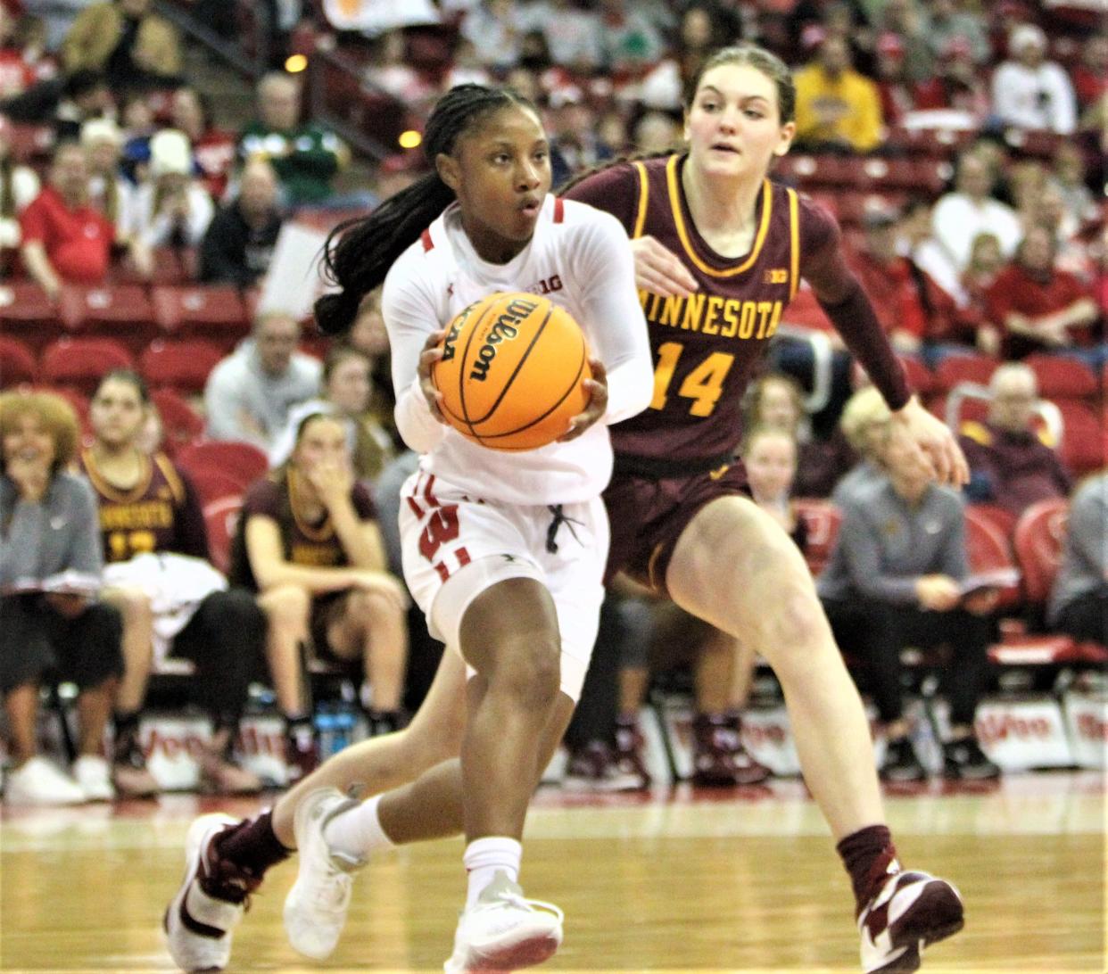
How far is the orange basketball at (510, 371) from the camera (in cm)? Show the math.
Endpoints: (432, 371), (591, 371)
Actual size ≈ 26.3 cm
Size in pixels = 591 - 432 = 159 px
Focal length ≈ 3520 px
Depth = focal length · actual size / size in pixels = 3520 · 26.3 / 159 = 582.2 cm
